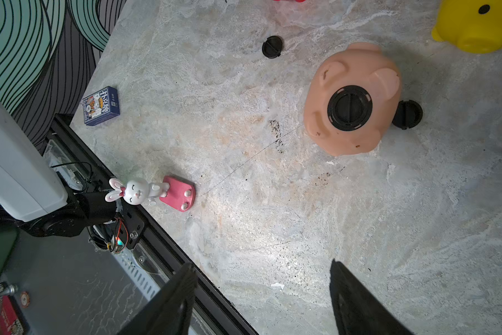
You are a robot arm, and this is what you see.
Robot self-check: advance 20 centimetres in gripper direction; still short of the black cap near (350, 101)? True or false? -> false
Gripper-frame vertical error to the black cap near (350, 101) in centimetres? -> up: 5.5
I need to line up with the black cap near (350, 101). How far sideways in centimetres? -> right: 9.7
